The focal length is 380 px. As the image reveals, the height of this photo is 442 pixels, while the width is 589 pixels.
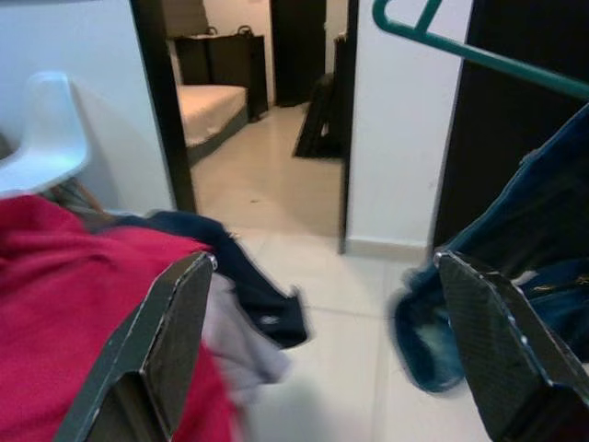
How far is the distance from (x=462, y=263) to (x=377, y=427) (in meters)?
0.956

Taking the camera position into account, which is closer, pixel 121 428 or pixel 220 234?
pixel 121 428

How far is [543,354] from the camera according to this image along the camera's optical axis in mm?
68

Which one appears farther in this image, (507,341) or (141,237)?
(141,237)

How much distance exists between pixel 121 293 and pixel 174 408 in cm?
22.9

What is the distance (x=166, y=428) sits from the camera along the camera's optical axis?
2.94 inches

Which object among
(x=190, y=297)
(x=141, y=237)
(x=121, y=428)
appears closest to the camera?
(x=121, y=428)

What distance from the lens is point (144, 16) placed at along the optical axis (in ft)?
4.158

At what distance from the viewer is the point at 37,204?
16.22 inches

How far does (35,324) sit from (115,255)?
0.073m

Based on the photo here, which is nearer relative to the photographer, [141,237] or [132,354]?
[132,354]

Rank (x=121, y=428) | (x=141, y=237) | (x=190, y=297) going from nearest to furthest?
1. (x=121, y=428)
2. (x=190, y=297)
3. (x=141, y=237)

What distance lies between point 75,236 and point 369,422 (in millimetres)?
844

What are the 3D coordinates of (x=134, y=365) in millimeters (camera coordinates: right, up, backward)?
(-28, -26, -66)

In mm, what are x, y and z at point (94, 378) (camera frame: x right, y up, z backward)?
(-35, -28, -65)

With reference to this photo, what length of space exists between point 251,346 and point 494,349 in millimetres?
330

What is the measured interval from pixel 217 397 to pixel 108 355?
24.7 cm

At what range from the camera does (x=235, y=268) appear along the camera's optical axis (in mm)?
430

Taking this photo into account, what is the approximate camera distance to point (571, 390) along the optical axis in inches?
2.49

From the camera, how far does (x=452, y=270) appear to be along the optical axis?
0.102 m

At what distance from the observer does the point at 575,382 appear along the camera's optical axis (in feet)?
0.209

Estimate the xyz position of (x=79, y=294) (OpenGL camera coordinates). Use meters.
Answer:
(-0.164, -0.058, -0.285)

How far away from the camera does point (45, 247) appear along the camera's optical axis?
0.353 m
